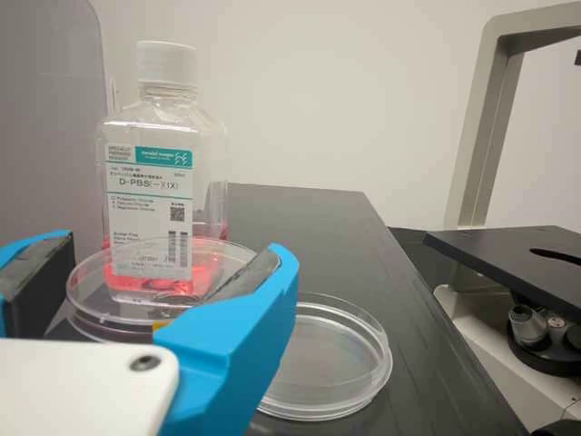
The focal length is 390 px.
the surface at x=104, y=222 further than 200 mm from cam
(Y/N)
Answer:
Y.
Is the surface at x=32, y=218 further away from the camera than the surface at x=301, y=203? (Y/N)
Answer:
N.
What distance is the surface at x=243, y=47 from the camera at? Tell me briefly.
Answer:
Depth: 1038 mm.
